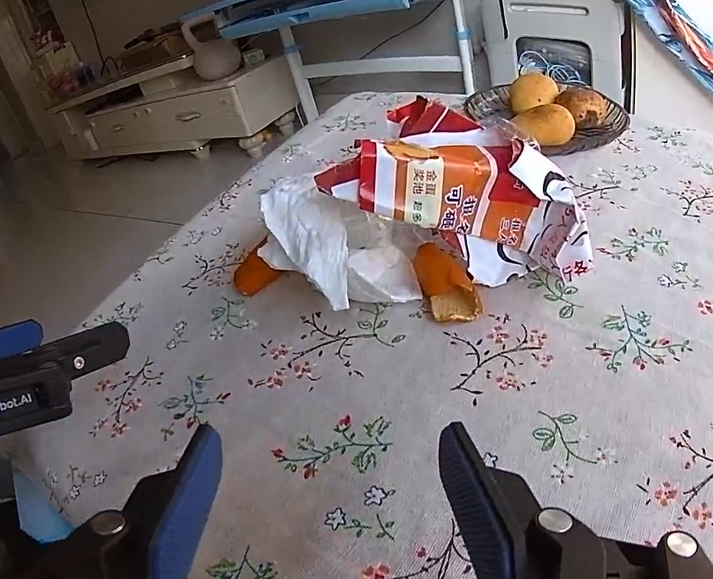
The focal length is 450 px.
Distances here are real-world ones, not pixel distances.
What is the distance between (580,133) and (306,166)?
0.238m

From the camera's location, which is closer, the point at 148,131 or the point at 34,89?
the point at 148,131

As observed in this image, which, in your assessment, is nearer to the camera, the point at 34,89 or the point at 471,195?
the point at 471,195

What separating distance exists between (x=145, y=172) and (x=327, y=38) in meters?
0.968

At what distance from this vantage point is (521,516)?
0.076 metres

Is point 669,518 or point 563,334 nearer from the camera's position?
point 669,518

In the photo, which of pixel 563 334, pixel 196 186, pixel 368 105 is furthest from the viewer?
pixel 196 186

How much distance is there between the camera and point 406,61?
46.37 inches

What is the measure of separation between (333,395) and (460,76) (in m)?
1.296

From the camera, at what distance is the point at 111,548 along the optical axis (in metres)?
0.061

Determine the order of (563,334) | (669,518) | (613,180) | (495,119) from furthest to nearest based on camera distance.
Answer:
(495,119) → (613,180) → (563,334) → (669,518)

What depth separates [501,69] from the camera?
3.381ft

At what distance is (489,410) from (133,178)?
1.970 m

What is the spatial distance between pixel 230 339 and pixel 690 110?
113.5 cm

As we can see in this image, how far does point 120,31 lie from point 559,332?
8.233 ft

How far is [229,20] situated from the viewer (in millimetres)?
1069

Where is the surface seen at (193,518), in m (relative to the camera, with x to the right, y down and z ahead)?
(-0.035, 0.050, 0.085)

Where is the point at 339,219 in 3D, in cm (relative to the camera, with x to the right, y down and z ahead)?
(-0.8, -3.6, 23.0)

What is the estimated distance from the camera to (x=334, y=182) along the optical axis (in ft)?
0.662

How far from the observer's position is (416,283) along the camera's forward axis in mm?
241

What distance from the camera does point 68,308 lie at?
1168mm

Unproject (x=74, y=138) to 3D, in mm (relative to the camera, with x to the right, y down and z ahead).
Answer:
(-1561, -885, 2089)

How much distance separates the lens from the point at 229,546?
15.7cm
